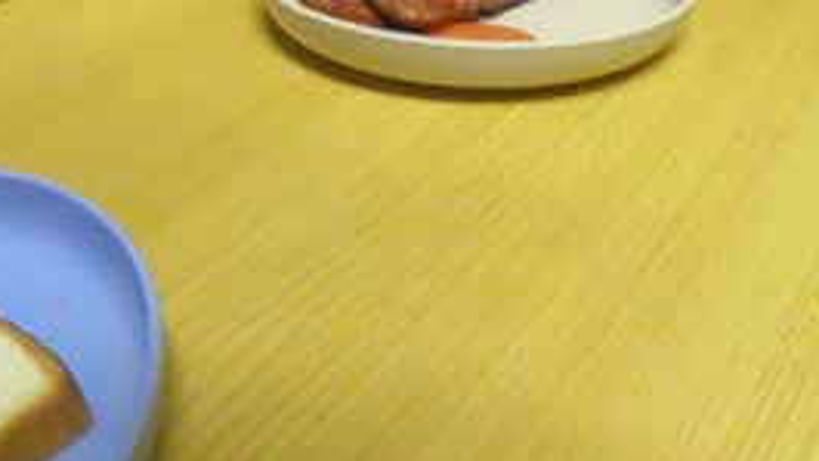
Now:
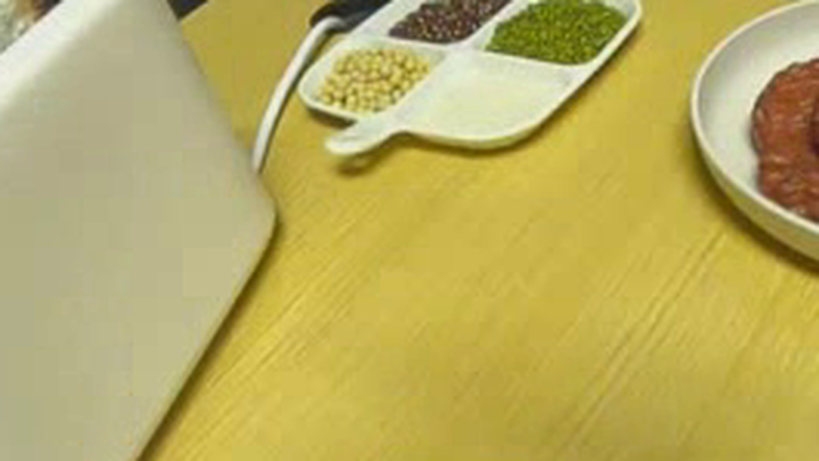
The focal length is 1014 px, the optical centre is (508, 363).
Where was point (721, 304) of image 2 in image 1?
[234, 89]
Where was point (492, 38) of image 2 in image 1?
out of view
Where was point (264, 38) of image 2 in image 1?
out of view
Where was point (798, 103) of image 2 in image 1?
out of view
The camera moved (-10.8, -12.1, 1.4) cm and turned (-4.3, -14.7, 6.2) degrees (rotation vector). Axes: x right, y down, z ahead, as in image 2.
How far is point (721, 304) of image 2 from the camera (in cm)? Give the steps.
Same point in image 1: (234, 89)
Lens distortion: too large to triangulate
Estimated depth ≈ 37.7 cm
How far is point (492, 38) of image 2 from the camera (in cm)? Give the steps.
Same point in image 1: out of view, so can't triangulate
Estimated depth ≈ 51.1 cm
